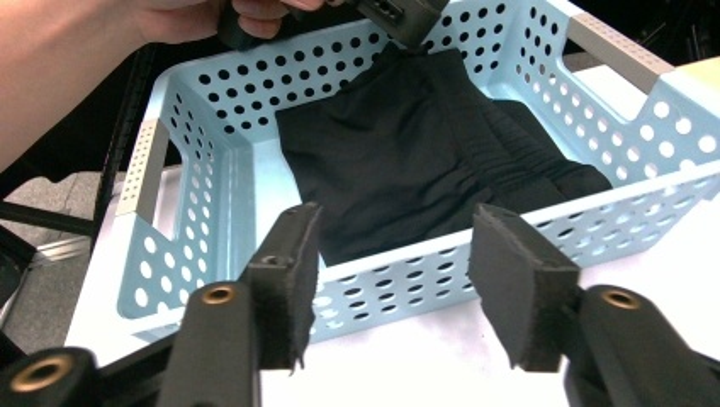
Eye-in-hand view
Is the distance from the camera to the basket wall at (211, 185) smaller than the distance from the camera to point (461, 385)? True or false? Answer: False
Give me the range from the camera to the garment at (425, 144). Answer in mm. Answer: 273 mm
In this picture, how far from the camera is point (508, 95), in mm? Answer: 327 mm
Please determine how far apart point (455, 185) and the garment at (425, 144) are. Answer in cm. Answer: 4.7 cm
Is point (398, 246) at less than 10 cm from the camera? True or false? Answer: False
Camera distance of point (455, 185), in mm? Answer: 241 mm
